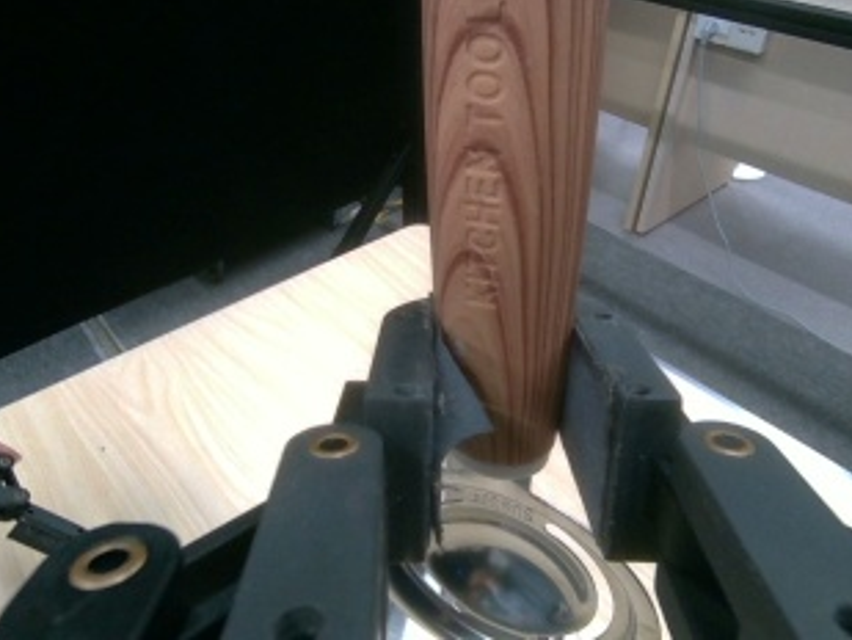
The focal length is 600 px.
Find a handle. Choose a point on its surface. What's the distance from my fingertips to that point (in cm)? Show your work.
Where the fingertips would meet: at (490, 343), depth ≈ 11.2 cm
Handle: at (514, 211), depth ≈ 8.3 cm
Ahead = object depth - fingertip depth = 8.3 - 11.2 = -2.9 cm
Right of the fingertips ≈ 0.1 cm
Down from the fingertips ≈ -2.0 cm
Total distance = √(ahead² + right² + down²) = √((-2.9)² + 0.1² + (-2.0)²) = 3.5 cm
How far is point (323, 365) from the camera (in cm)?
52.1
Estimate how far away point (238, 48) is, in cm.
109.5
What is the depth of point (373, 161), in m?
1.482
